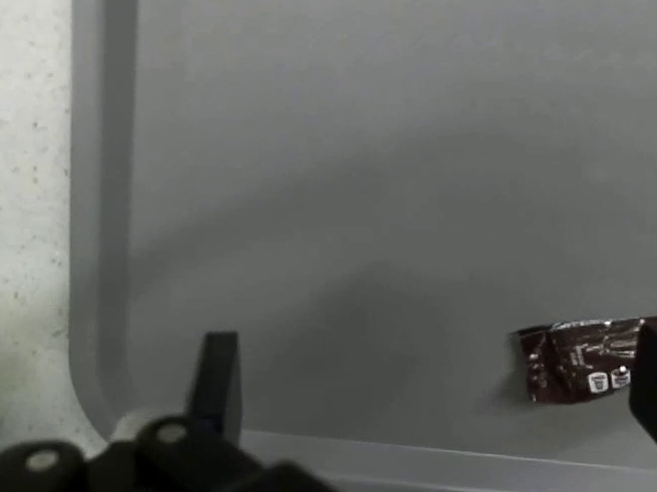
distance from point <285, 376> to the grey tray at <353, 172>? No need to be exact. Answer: 10 cm
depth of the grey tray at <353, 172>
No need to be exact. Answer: 29 cm
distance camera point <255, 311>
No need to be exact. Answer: 31 cm
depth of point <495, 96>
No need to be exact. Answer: 29 cm
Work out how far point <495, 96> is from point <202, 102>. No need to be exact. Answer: 11 cm
